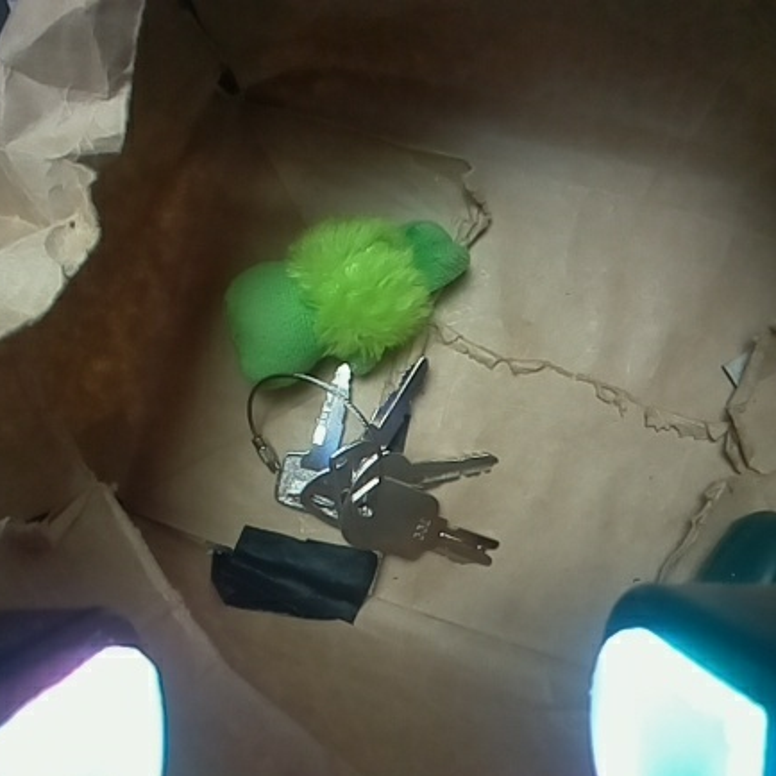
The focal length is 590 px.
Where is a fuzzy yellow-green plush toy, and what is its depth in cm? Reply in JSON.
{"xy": [354, 286], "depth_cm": 16.9}
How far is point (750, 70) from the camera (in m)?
0.15
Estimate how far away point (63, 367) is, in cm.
18.4
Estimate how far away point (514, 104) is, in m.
0.18
